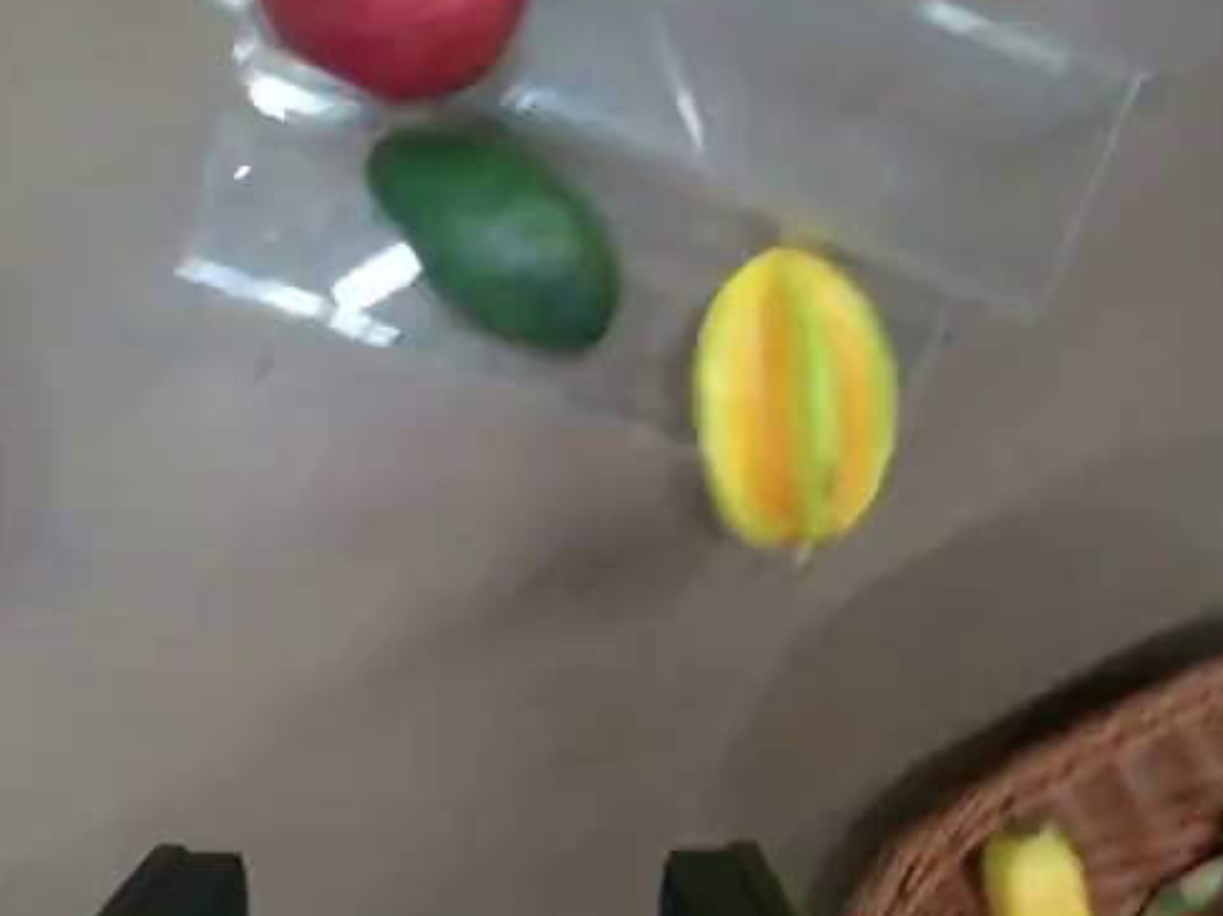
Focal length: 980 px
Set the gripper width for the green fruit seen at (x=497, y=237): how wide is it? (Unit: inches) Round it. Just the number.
2

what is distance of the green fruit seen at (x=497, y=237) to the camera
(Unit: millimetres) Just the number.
314

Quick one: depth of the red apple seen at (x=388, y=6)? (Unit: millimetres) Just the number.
226

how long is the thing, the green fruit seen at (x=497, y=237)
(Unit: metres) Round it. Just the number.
0.10

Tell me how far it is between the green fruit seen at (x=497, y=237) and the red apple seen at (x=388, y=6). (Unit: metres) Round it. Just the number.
0.09

